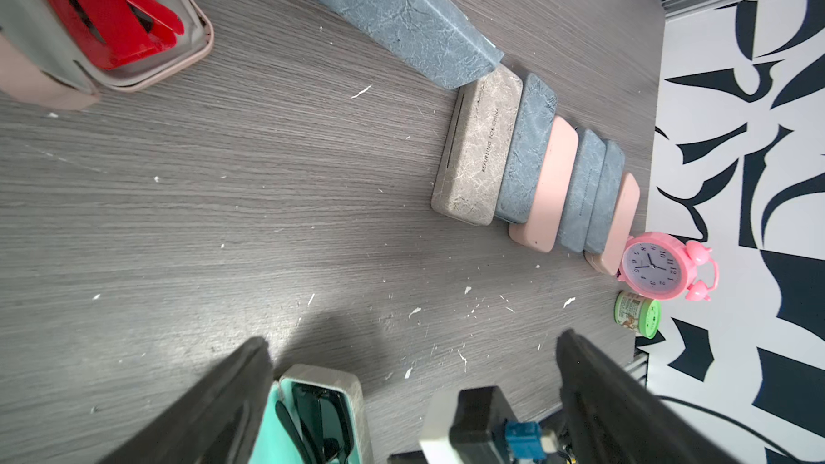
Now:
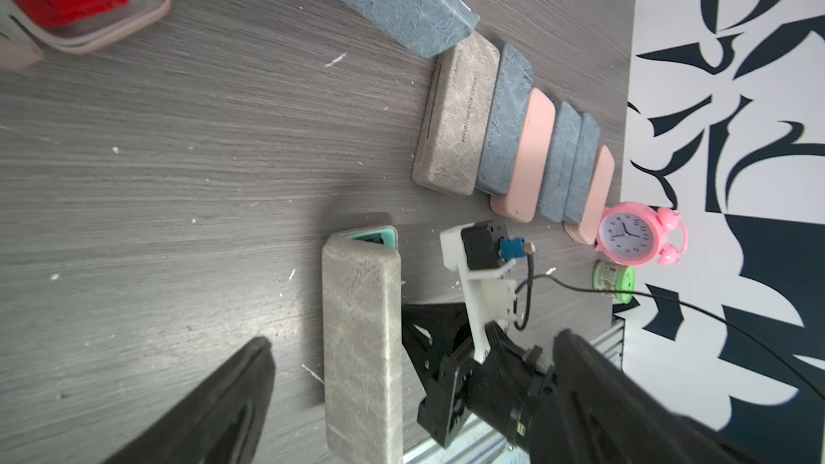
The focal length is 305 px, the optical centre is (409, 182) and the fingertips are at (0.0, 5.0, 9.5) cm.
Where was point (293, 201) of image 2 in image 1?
[316, 227]
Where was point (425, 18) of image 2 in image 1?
[450, 55]
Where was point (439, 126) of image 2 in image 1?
[460, 157]
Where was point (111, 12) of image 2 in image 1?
[160, 53]
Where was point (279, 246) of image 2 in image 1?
[300, 271]
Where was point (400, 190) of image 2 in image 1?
[418, 217]
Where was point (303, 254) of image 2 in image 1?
[322, 279]
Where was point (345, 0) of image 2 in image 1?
[373, 37]
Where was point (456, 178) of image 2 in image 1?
[475, 207]
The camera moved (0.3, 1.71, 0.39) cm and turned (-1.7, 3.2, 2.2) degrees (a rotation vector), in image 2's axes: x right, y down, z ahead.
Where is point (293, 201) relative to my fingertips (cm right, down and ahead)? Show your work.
In image 1: (316, 227)
Lens distortion: small
Corrected for the turn = (316, 227) rotated by (1.7, -3.2, -2.2) degrees = (299, 222)
Disparity in y = 222 - 201 = 21 px
Pixels from centre = 222 - 182 = 40 px
Depth = (focal length * move down - pixels from centre * move ahead) / disparity = (305 * 1.71 - 40 * 0.39) / 21 = (521.55 - 15.6) / 21 = 505.95 / 21 = 24.1 cm
Right of the camera = (x - centre x) * depth / focal length = (293 - 409) * 24.1 / 305 = -9.2 cm
Down from the camera = (y - centre y) * depth / focal length = (201 - 182) * 24.1 / 305 = 1.5 cm
Offset = (right, down, depth) - fingertips = (-9.2, 1.5, 24.1) - (0.0, 5.0, 9.5) = (-9.2, -3.5, 14.6) cm
Would the fingertips close on that exact spot? no
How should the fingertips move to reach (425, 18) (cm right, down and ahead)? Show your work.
In image 1: (450, 55)
Lens distortion: small, but non-square pixels can throw off triangulation
Depth by eye: about 24.4 cm
Right of the camera: about 1.3 cm
Down from the camera: about -12.3 cm
Offset = (right, down, depth) - fingertips = (1.3, -12.3, 24.4) - (0.0, 5.0, 9.5) = (1.3, -17.3, 14.9) cm
Would the fingertips close on that exact spot? no
